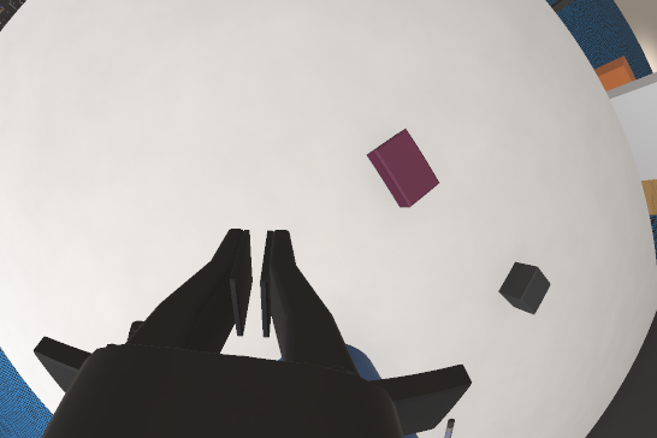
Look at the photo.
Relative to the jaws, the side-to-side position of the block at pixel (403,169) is 3.3 inches to the right.
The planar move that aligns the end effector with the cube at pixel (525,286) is 7.8 inches to the right and 2.9 inches down.
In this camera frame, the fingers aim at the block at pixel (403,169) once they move up.
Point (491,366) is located 10.3 inches from the end effector's fingertips.
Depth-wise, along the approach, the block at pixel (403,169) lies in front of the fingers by 3.2 inches.
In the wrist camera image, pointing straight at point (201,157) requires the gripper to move up.
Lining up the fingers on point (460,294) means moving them 5.8 inches to the right and 3.4 inches down.
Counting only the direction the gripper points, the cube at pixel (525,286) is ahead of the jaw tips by 1.6 inches.
